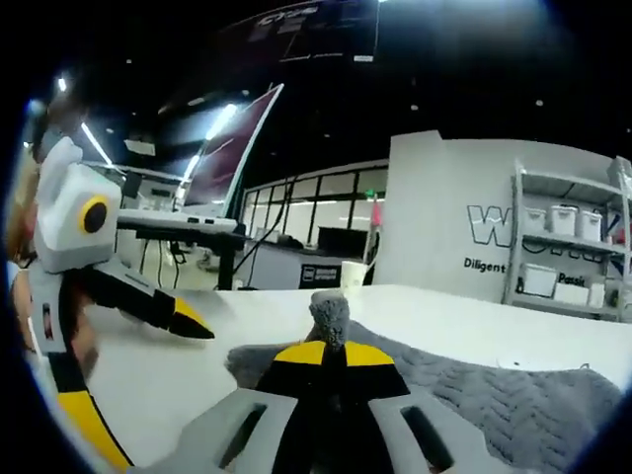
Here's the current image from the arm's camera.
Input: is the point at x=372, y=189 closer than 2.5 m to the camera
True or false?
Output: False
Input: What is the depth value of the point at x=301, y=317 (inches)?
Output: 12.8 in
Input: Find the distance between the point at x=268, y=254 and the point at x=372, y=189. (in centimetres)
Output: 223.6 cm
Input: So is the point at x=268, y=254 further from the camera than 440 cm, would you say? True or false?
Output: False
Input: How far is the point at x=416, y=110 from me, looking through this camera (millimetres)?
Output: 1908 mm
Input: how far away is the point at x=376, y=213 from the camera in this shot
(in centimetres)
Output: 254.3 cm
